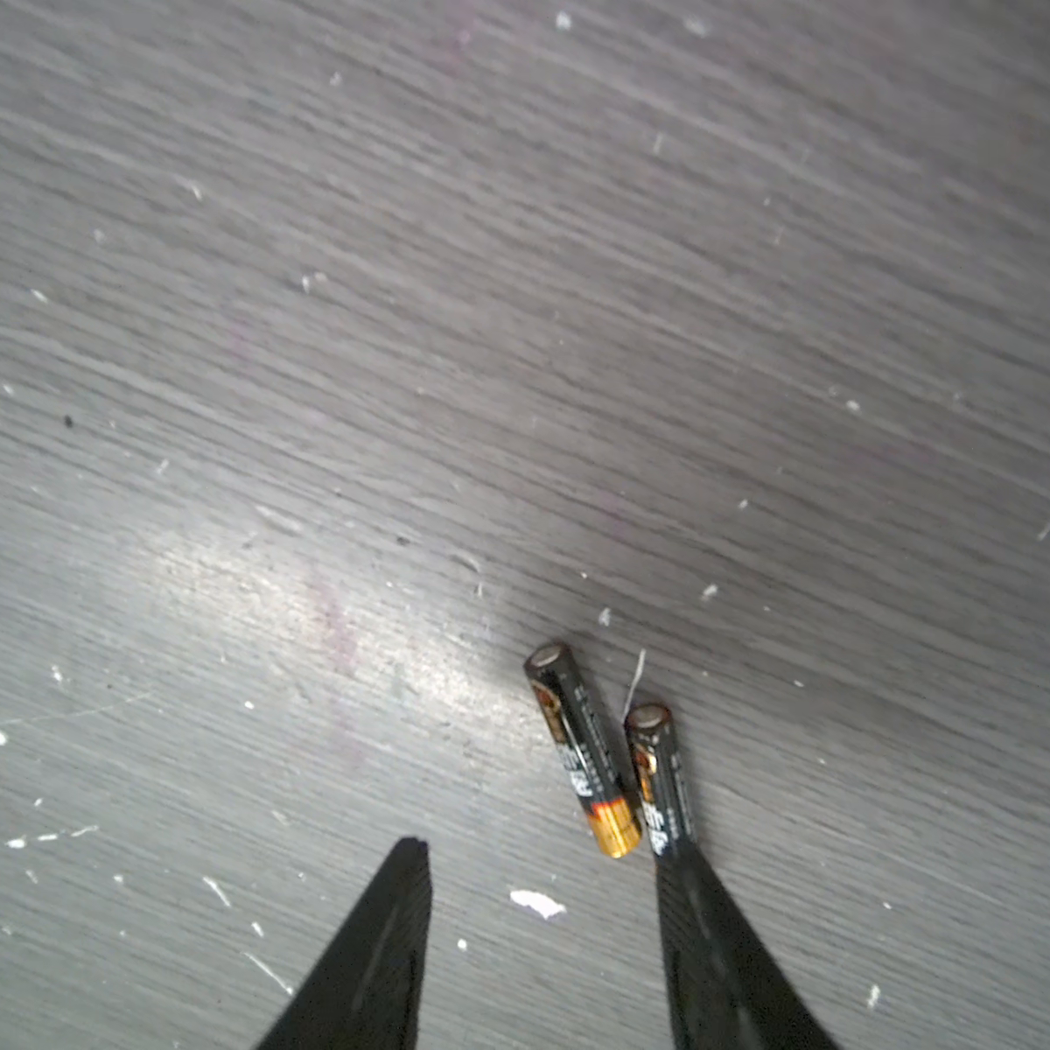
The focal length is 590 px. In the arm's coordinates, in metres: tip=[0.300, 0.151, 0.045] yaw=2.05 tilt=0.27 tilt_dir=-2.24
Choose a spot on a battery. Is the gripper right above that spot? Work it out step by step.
Battery: pixel (553, 672)
Spot straight below the gripper: (555, 768)
Offset right in the picture ≈ 0.000 m
Offset up in the picture ≈ 0.020 m
Picture right, in the arm's axes = (cos(yaw), sin(yaw)) = (cos(2.05), sin(2.05)) = (-0.461, 0.887)
Picture up, in the arm's axes = (-sin(yaw), cos(yaw)) = (-0.887, -0.461)
Move = offset right × picture right + offset up × picture up = 0.000 × (-0.461, 0.887) + 0.020 × (-0.887, -0.461) = (-0.018, -0.009) m
Target = tip + move = (0.300, 0.151) + (-0.018, -0.009) = (0.282, 0.142) m
Distance to move = √((-0.018)² + (-0.009)²) = 0.02012 m
Lined up (within 0.02 m)? 0.02012 ≥ 0.02, so no
